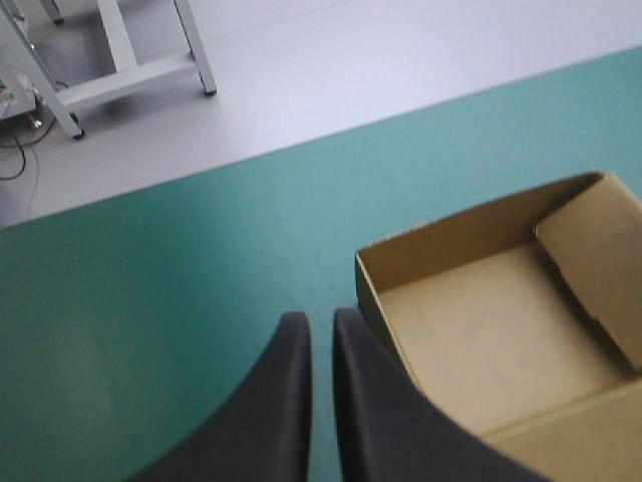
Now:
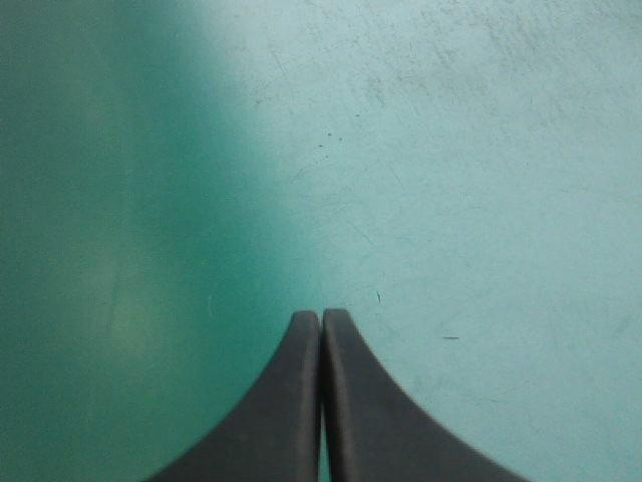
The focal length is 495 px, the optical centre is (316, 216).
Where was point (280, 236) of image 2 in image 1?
out of view
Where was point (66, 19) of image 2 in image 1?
[77, 308]
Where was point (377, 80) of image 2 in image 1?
hidden
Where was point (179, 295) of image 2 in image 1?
out of view
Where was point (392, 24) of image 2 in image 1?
hidden
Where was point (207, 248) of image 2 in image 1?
out of view
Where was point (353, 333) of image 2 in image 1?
on the gripper
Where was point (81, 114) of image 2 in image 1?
[91, 435]
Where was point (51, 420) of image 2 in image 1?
out of view
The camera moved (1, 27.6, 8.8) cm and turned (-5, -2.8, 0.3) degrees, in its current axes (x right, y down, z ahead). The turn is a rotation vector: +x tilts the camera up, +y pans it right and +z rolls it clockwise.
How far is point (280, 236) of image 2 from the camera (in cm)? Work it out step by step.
Match in image 1: out of view, so can't triangulate
Estimated depth ≈ 35.8 cm
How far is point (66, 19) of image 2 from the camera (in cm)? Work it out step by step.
Match in image 1: (77, 308)
Lens distortion: small
Without the rotation = (77, 308) rotated by (5, 2.8, -0.3) degrees = (109, 264)
Parallax in y = 264 - 19 = 245 px
Pixels from centre = 264 - 216 = 48 px
Depth = (focal length * move down - pixels from centre * move ahead) / parallax = (495 * 27.6 - 48 * 8.8) / 245 = (13662 - 422.4) / 245 = 13239.6 / 245 = 54.0 cm
